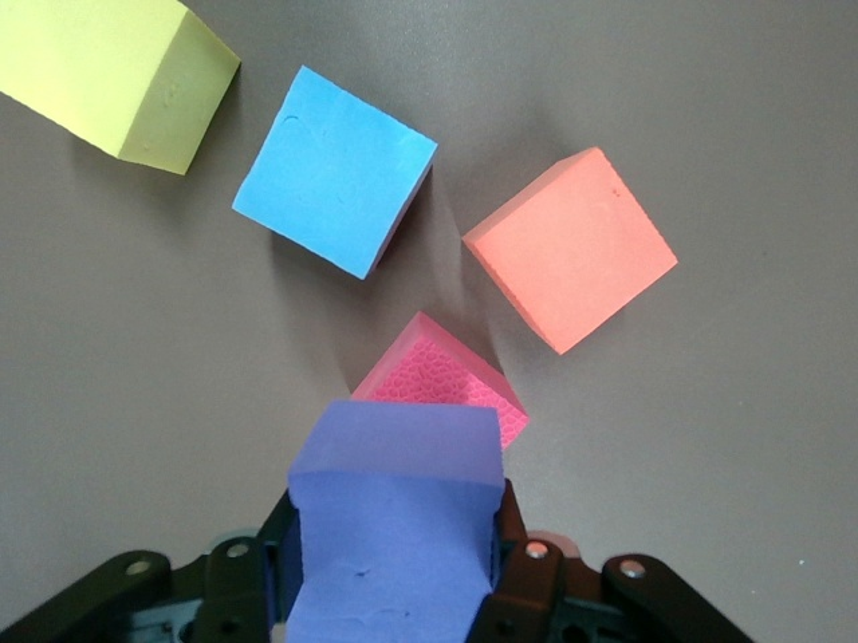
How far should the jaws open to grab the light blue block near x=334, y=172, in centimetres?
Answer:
Around 6.0 cm
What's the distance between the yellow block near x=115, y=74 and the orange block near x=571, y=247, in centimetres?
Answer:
Around 18.5 cm
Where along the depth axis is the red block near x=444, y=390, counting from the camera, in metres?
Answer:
Around 0.216 m
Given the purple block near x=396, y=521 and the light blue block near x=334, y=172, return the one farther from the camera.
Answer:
The light blue block
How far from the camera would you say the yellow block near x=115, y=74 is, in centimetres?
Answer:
Around 19.1 cm
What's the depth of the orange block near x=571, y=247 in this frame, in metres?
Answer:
Around 0.209 m
